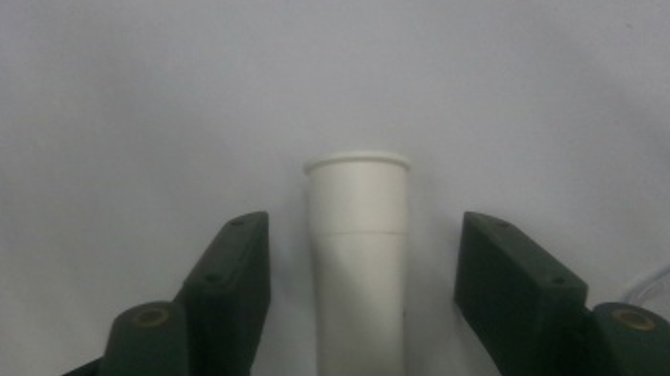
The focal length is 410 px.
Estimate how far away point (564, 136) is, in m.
0.111
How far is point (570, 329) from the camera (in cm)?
6.8
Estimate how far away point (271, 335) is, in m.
0.112
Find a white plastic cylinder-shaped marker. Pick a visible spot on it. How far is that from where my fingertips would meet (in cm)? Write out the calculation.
Where the fingertips would meet: pixel (359, 245), depth: about 11.2 cm
White plastic cylinder-shaped marker: pixel (356, 180), depth: about 9.2 cm
Forward = object depth - fingertip depth = 9.2 - 11.2 = -2.0 cm
Right of the fingertips: about -0.2 cm
Down from the fingertips: about -1.6 cm
Total distance = sqrt(forward^2 + right^2 + down^2) = sqrt((-2.0)^2 + (-0.2)^2 + (-1.6)^2) = 2.6 cm
